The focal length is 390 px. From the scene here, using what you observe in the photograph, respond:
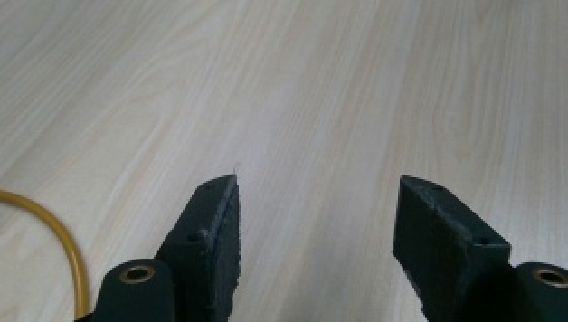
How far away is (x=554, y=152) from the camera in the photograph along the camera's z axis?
7.79 inches

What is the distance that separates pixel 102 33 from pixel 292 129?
0.158 meters

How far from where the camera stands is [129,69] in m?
0.249

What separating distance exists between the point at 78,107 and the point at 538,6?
0.994 feet

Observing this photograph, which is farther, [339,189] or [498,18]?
[498,18]

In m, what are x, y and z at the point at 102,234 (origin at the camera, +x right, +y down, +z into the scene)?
(-0.085, 0.034, 0.182)

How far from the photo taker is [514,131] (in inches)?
8.16

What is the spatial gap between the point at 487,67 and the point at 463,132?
56 mm

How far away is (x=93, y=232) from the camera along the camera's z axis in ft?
0.600

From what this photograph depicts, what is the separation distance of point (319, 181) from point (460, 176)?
6.9cm

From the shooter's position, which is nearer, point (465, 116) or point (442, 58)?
point (465, 116)

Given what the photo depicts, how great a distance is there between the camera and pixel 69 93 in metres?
0.239

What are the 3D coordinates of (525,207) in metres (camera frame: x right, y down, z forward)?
(0.112, 0.021, 0.180)

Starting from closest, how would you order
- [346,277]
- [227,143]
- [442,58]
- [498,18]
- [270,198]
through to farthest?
[346,277] → [270,198] → [227,143] → [442,58] → [498,18]

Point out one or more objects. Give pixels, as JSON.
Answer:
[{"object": "yellow wire", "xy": [37, 212]}]

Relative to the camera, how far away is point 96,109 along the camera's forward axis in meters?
0.230

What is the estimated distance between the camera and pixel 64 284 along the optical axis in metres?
0.167

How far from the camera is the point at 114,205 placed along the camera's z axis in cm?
19.1
